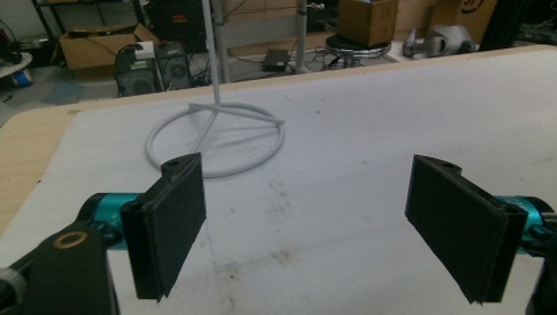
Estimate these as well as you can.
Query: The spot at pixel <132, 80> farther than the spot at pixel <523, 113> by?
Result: Looks like 96 cm.
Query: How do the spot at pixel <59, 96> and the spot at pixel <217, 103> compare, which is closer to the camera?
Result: The spot at pixel <217, 103> is closest.
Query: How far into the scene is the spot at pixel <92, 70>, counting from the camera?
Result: 216 cm, roughly.
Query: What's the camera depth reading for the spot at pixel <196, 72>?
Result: 210 cm from the camera.
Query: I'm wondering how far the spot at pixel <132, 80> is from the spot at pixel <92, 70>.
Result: It's about 120 cm.
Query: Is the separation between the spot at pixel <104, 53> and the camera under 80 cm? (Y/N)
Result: N
